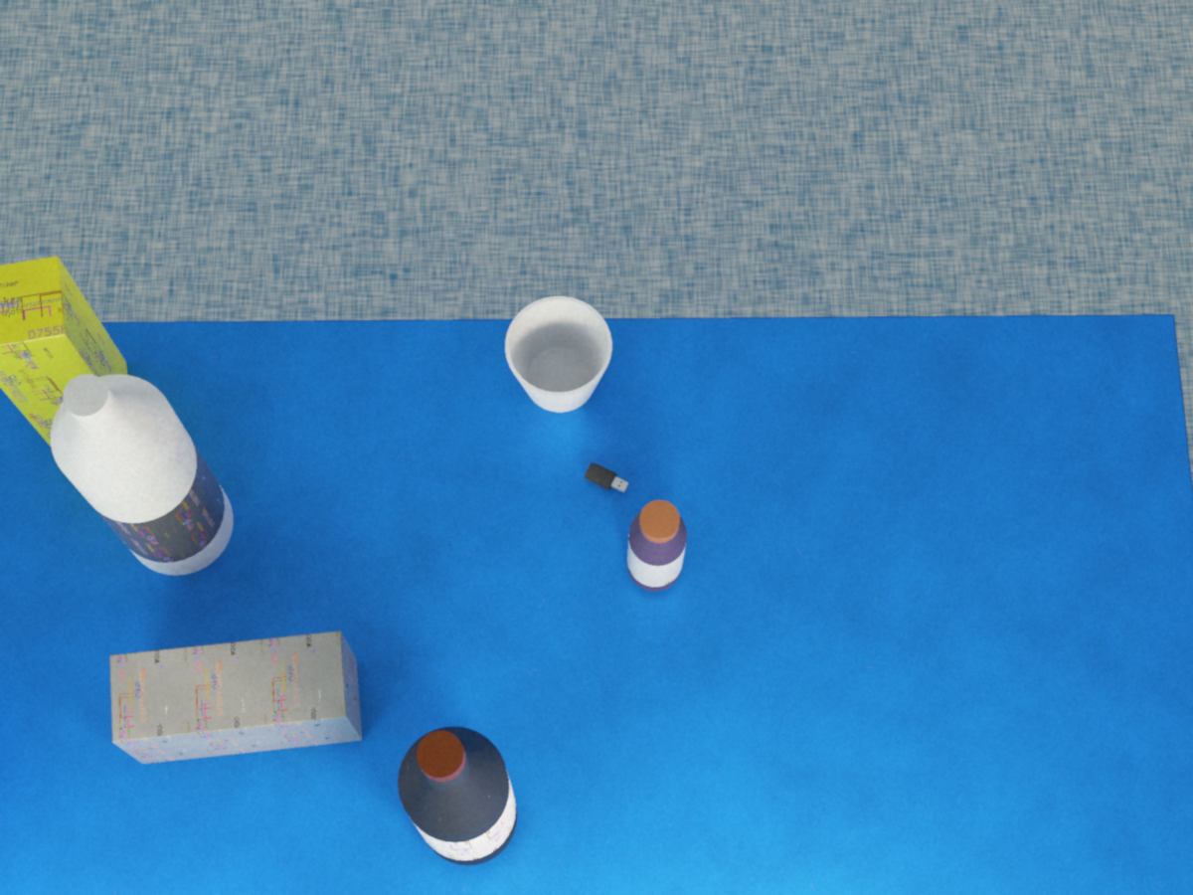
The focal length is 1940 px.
Looking at this photo, what's the depth of the plug located at [604, 477]? Reply in plain English.

About 1.59 m.

Does the box located at [235, 697] sit beyond the 3 m mark from the camera? Answer yes or no.

no

Tell me if the bottle located at [656, 546] is beyond 2 m from the camera. Answer yes or no.

no

Is the cup located at [559, 351] or the spot at [654, 248] the nearer one? Reply in plain English.

The cup located at [559, 351].

Report the point-to-point distance between the box located at [235, 697] and the cup located at [559, 351]. Reply in plain English.

About 0.41 m, straight-line.

